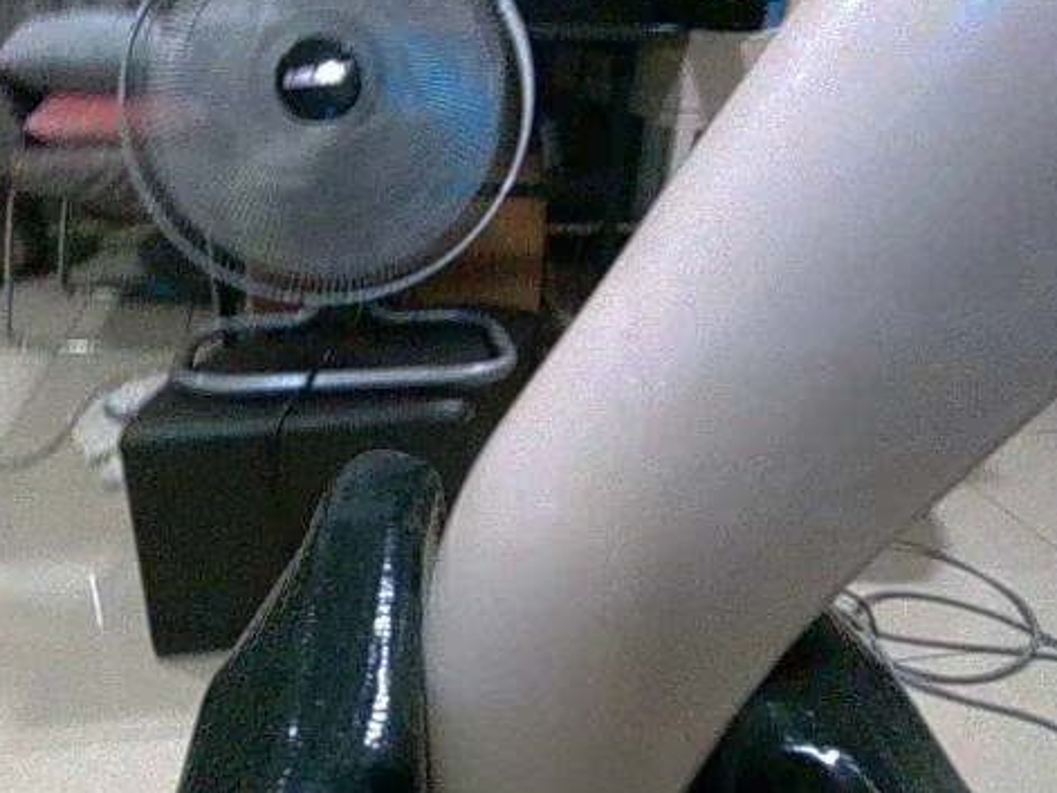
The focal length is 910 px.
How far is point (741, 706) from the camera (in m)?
0.060
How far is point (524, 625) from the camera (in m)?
0.060
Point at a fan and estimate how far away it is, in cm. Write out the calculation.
Pixel: (326, 79)
Edges: (136, 178), (532, 87)
Apparent size = sqrt((532 - 136)**2 + (178 - 87)**2) = 406 px
Actual size ~ 41.7 cm
Depth = focal length * actual size / apparent size = 910 * 41.7 / 406 = 93.5 cm
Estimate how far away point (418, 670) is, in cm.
6.1
